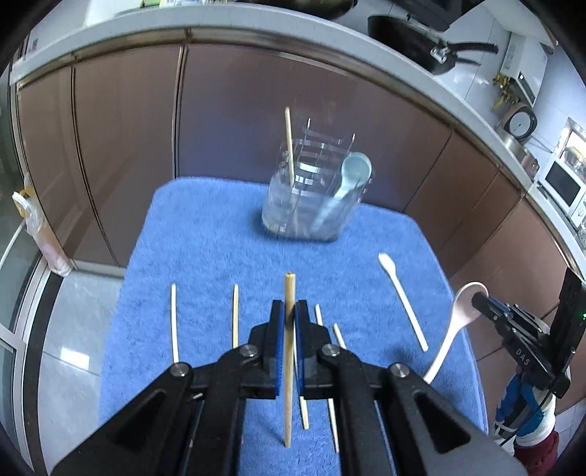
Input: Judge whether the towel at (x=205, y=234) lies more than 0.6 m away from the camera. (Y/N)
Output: N
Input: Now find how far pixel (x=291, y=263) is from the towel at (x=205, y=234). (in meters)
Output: 0.135 m
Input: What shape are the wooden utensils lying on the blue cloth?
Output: Long, thin and straight
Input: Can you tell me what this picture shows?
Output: A black robotic gripper holds a wooden stick above a blue cloth with chopstick-like sticks, a white spoon and a wire utensil holder on it, while another gripper at the right holds a white spoon.
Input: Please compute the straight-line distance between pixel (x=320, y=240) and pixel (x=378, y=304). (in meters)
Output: 0.141 m
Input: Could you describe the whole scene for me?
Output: In what looks like a kitchen, a blue cloth is spread out in front of brown cabinets, with thin sticks, a white spoon and a wire utensil holder on top of it. A black gripper in the foreground holds a wooden stick upright, and a second gripper at the right, near a gloved hand, holds a white spoon. Black pans sit on the grey counter above the cabinets.
